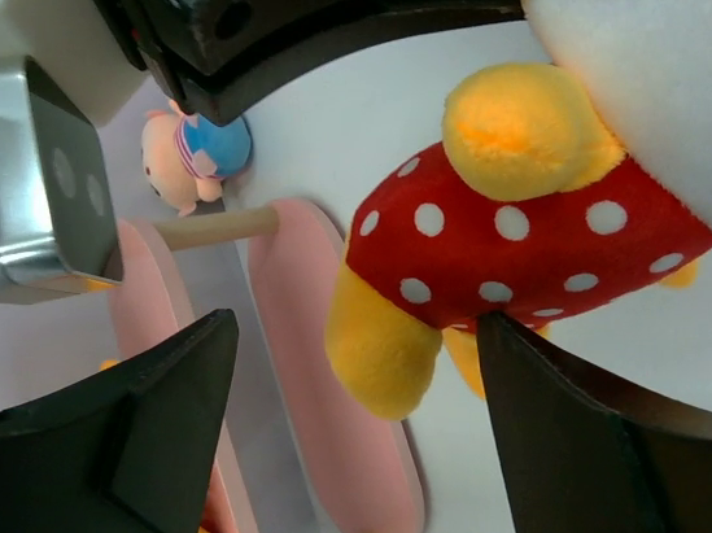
[request] Give the depth of the surface at (396, 14) relative to the camera.
A: 113 millimetres
B: 54 millimetres
[reply] A
[request] depth of the surface at (130, 236)
A: 855 millimetres
B: 1763 millimetres
C: 3638 millimetres
D: 414 millimetres
[reply] D
[request] How far is the surface at (118, 212) away from the surface at (405, 74)?
A: 766 millimetres
B: 236 millimetres
C: 425 millimetres
[reply] C
[request] Please tell me the depth of the surface at (118, 212) as seen from the camera.
A: 1246 millimetres
B: 642 millimetres
[reply] B
[request] Please identify which of the surface at (615, 222) and the surface at (319, 231) is nearest the camera.
A: the surface at (615, 222)
B: the surface at (319, 231)
[reply] A
[request] How far is the surface at (405, 74) from me, looking through this camera?
A: 406 millimetres
B: 734 millimetres
C: 225 millimetres
D: 1328 millimetres
[reply] A
